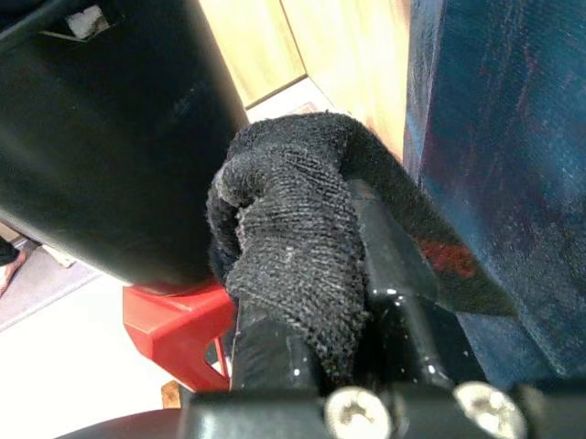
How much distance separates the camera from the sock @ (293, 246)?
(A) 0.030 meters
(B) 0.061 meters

(B) 0.061 meters

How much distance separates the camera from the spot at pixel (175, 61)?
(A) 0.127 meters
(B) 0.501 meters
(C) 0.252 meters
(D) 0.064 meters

(C) 0.252 meters

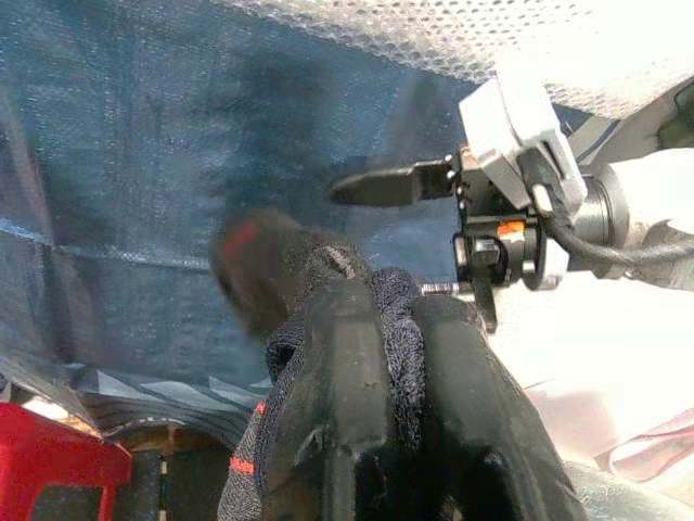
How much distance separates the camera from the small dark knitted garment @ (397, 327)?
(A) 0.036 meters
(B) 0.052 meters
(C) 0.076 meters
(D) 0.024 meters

(C) 0.076 meters

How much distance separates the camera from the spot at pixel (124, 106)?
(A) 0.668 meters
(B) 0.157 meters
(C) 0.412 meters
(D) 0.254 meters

(D) 0.254 meters

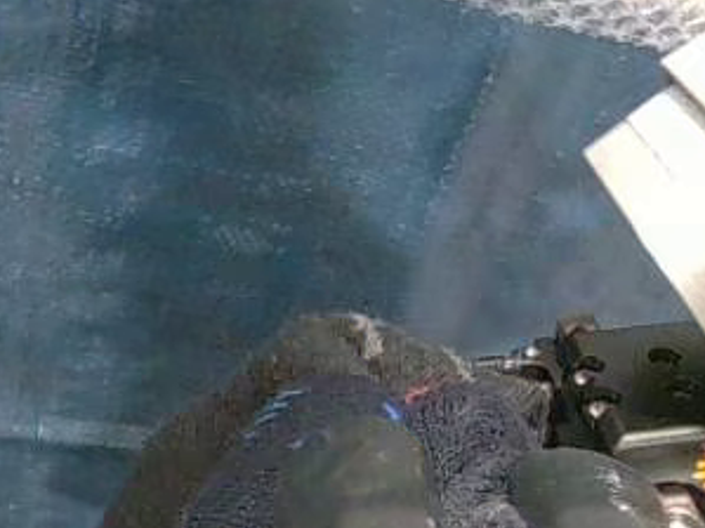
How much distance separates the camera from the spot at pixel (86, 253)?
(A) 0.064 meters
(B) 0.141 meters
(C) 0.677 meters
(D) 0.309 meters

(D) 0.309 meters

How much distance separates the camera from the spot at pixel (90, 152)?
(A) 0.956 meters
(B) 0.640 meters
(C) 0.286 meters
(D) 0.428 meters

(C) 0.286 meters

